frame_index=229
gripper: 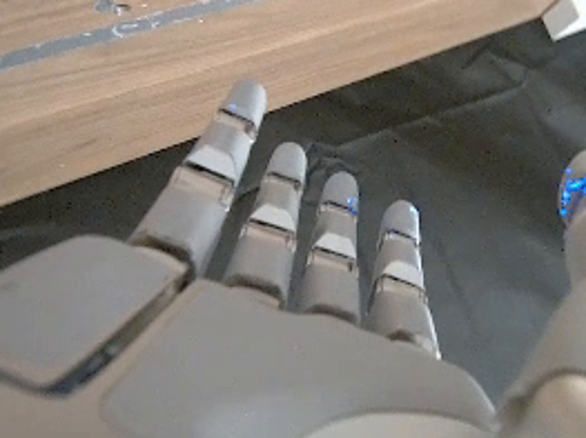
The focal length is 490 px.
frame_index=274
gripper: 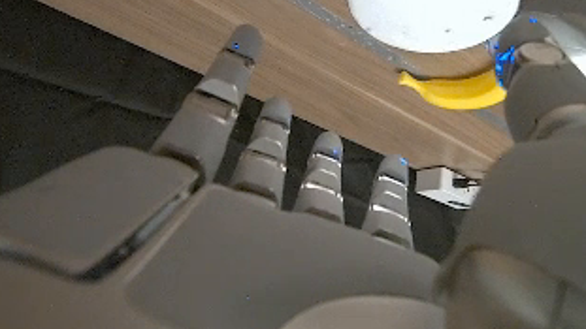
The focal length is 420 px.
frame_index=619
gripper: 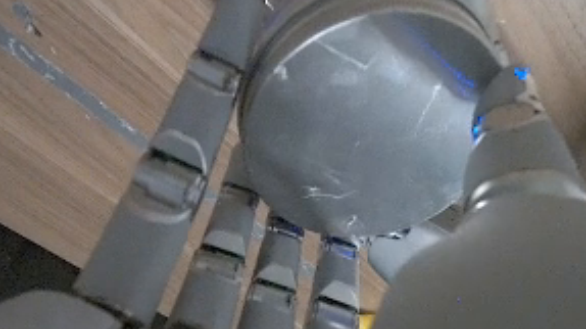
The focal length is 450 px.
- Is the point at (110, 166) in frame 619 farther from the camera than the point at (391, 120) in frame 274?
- no
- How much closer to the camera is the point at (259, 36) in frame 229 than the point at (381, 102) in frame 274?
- 4.8 inches
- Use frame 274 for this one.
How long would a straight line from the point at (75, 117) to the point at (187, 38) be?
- 6.2 inches
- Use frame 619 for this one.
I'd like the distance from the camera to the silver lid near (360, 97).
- 5.1 inches
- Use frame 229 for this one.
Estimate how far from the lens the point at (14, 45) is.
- 13.9 inches
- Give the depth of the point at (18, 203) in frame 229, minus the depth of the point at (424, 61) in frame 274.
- 4.3 inches
